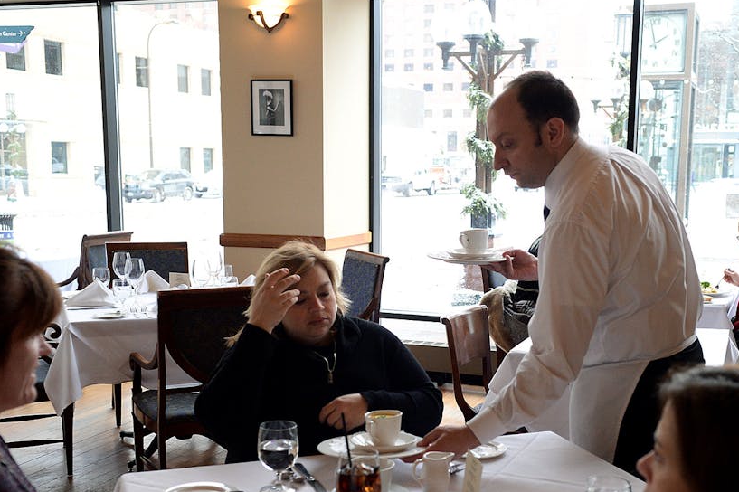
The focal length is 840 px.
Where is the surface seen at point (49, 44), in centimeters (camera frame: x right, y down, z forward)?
(-268, -167, 741)

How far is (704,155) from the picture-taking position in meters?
5.56

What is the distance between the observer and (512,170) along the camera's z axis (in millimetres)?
2283

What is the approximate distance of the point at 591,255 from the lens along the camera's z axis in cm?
202

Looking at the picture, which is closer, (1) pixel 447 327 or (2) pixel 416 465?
(2) pixel 416 465

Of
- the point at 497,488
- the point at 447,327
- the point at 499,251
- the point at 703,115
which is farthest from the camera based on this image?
the point at 703,115

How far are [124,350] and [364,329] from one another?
205 centimetres

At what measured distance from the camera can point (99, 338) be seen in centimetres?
407

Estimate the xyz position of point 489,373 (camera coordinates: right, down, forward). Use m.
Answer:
(0.50, 0.53, 3.46)

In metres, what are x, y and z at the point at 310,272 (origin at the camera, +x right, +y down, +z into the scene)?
(-0.16, 0.08, 2.33)

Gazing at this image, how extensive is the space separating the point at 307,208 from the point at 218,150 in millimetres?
1449

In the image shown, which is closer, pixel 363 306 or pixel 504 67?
pixel 363 306

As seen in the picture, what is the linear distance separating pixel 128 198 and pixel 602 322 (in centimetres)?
572

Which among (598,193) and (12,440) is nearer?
(598,193)

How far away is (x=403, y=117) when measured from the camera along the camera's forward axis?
6422 millimetres

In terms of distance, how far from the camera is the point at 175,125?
7.02 m

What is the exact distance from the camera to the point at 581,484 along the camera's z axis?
5.72ft

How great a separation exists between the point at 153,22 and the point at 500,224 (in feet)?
10.7

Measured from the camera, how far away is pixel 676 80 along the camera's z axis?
561 cm

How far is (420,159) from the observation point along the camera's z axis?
21.0 feet

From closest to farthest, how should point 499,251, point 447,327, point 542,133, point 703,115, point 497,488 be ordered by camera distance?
1. point 497,488
2. point 542,133
3. point 447,327
4. point 499,251
5. point 703,115

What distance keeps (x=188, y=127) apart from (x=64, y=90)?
1207 mm

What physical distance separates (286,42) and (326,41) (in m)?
0.29
